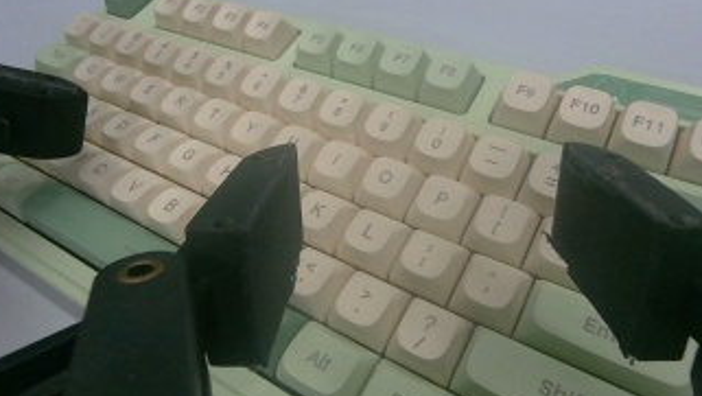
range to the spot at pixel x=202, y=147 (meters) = 0.175
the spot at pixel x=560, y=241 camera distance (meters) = 0.094
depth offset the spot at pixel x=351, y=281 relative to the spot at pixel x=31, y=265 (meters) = -0.039
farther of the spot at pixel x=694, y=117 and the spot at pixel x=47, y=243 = spot at pixel x=47, y=243
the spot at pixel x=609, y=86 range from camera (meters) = 0.153
